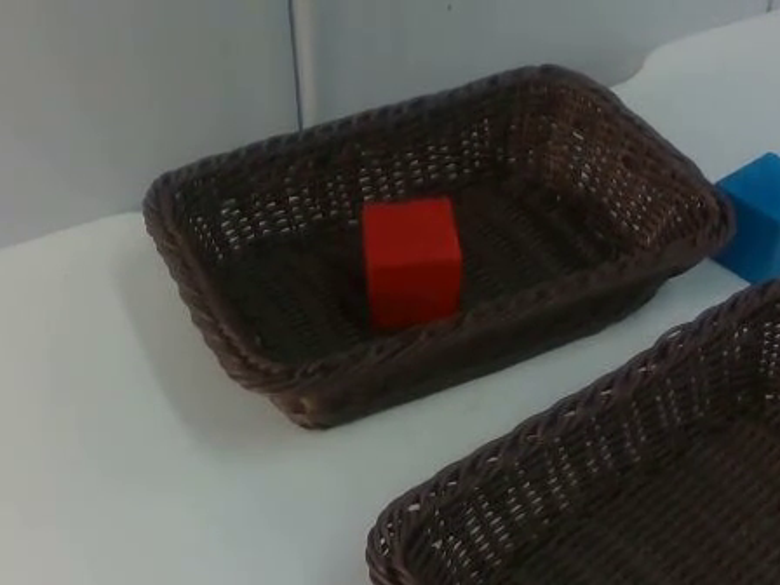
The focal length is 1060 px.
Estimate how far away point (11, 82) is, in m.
0.61
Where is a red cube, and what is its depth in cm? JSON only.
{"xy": [411, 244], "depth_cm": 56.9}
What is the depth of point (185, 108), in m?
0.67
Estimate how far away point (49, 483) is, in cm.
56.0
